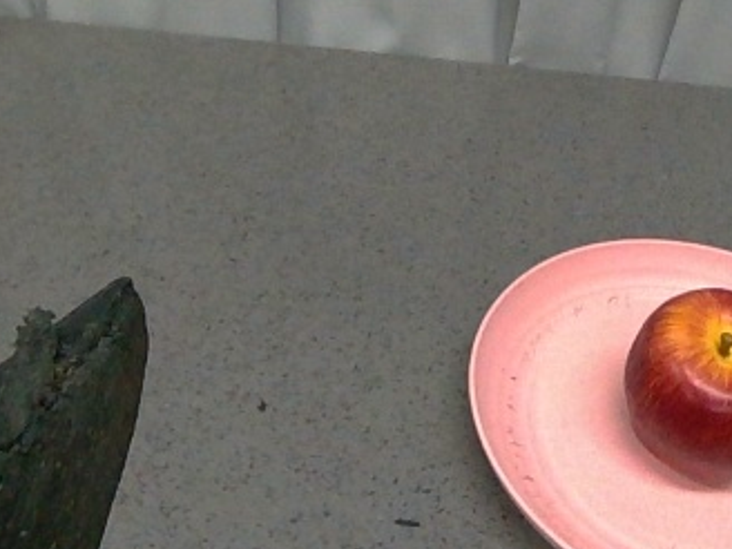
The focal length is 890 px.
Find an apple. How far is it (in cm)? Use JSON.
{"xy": [713, 376], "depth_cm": 38.1}
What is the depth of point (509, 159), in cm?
63.9
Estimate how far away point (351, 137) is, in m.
0.651
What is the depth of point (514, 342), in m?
0.468
